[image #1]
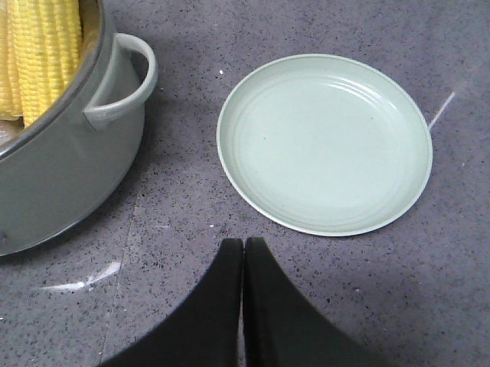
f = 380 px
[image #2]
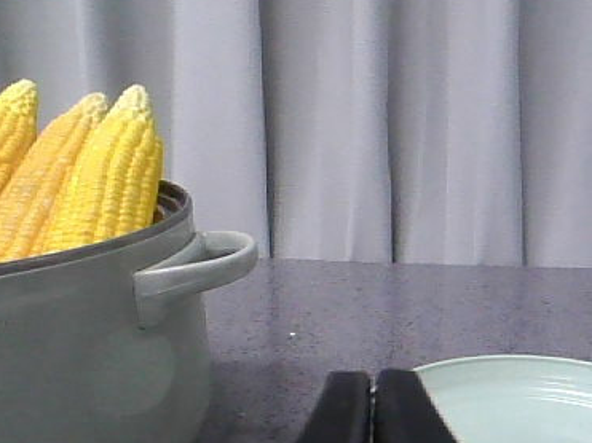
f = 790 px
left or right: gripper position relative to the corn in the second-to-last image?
right
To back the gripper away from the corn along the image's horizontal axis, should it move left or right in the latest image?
right
